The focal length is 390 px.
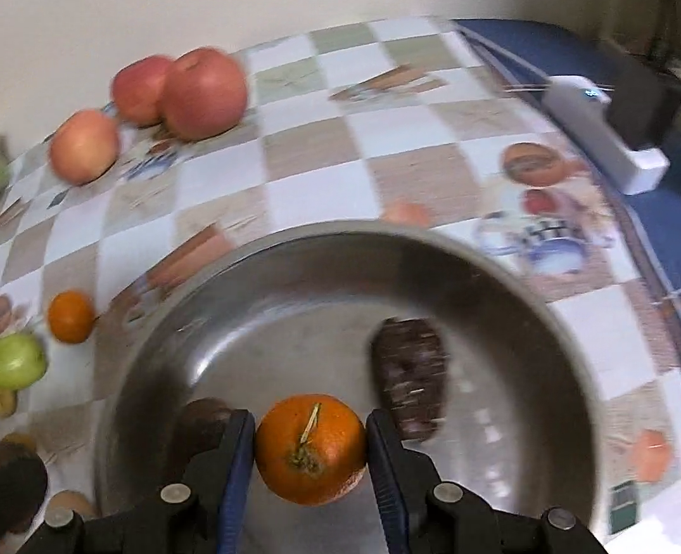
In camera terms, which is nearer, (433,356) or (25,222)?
(433,356)

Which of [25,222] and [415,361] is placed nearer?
[415,361]

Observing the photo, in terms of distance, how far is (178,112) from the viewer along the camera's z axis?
0.272m

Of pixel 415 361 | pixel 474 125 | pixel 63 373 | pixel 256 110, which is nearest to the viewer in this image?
pixel 415 361

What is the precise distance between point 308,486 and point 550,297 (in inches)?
6.65

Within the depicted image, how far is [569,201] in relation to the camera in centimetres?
22.0

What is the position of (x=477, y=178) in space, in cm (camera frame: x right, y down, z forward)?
(8.8, -6.4, 23.5)

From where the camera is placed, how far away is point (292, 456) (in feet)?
0.326

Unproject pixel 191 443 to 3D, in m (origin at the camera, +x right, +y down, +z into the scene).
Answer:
(-0.066, 0.073, 0.152)

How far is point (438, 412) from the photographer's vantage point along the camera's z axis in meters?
0.159

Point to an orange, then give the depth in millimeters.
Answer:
(311,450), 99 millimeters

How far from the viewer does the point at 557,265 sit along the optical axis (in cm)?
20.5

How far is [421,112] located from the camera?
0.277 meters

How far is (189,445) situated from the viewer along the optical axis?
15.2cm

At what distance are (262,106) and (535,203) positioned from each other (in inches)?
9.48

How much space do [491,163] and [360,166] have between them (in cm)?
8.8

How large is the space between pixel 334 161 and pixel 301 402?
0.601 feet

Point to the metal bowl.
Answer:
(517, 291)

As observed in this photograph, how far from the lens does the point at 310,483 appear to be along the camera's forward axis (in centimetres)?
9.9
